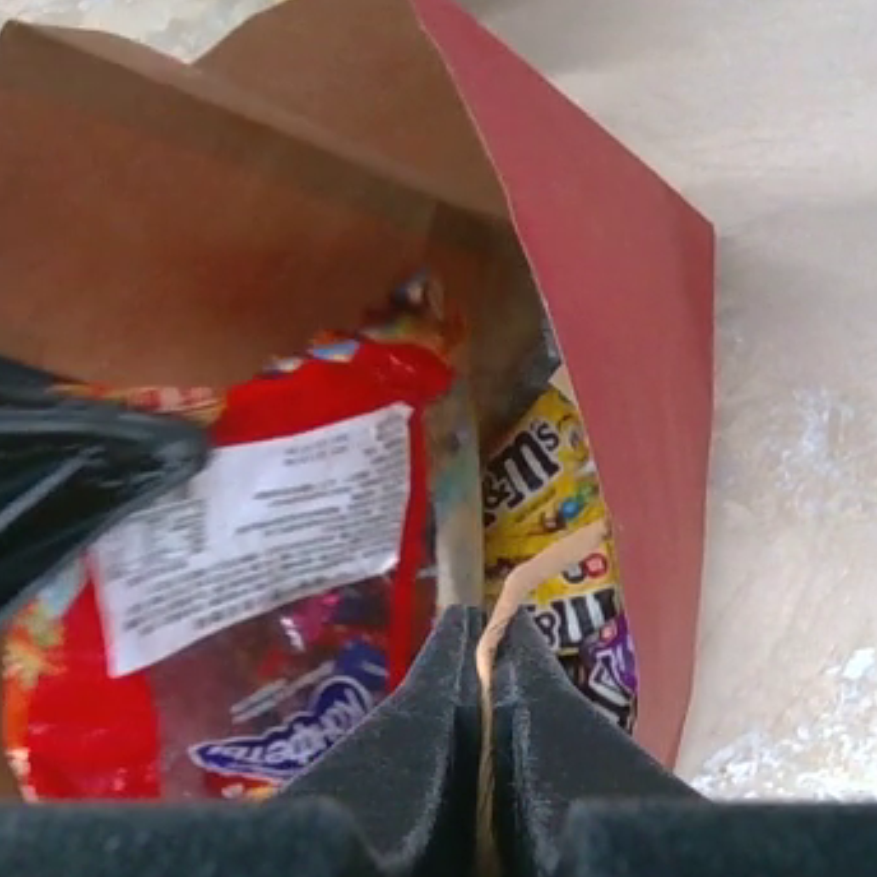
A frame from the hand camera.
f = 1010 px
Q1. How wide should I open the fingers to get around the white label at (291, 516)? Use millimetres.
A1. about 52 mm

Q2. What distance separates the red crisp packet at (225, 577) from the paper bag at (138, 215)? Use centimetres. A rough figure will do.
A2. about 11 cm

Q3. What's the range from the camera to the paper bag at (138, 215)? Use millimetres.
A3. about 302 mm

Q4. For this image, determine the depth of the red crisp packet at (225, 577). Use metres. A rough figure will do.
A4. about 0.29 m

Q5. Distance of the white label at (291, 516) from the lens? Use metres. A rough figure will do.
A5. about 0.31 m

